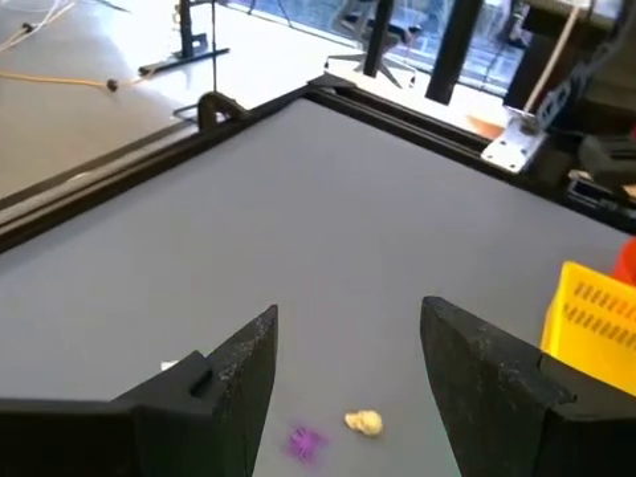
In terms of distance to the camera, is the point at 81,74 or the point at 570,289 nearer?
the point at 570,289

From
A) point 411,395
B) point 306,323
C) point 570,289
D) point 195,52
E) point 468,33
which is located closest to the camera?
point 411,395

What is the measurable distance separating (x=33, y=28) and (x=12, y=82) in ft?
3.007

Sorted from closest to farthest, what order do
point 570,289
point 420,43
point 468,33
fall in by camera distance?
point 570,289
point 468,33
point 420,43

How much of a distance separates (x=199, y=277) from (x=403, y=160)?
0.328 m

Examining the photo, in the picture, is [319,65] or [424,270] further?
[319,65]

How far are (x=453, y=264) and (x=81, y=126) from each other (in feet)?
7.401

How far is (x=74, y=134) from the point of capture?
2072mm

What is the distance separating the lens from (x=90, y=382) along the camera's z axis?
11.40 inches

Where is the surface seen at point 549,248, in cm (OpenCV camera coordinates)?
(25.3, 1.1, 47.8)

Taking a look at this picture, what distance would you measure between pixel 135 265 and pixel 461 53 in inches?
83.24

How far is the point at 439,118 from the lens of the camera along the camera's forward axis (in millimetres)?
660

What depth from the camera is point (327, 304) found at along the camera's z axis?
375mm

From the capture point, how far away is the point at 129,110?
91.48 inches

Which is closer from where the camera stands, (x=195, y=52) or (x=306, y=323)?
(x=306, y=323)

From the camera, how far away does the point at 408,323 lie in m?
0.372

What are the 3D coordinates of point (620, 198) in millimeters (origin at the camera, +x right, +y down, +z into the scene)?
(375, -50, 544)

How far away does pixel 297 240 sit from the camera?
16.96 inches

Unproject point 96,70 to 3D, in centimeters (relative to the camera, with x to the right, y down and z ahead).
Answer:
(-140.0, -105.7, 263.9)

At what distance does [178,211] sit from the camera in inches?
17.28

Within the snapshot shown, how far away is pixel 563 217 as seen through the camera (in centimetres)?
52.6

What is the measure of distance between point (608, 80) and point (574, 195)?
14.1 centimetres

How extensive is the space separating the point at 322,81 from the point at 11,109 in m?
2.238
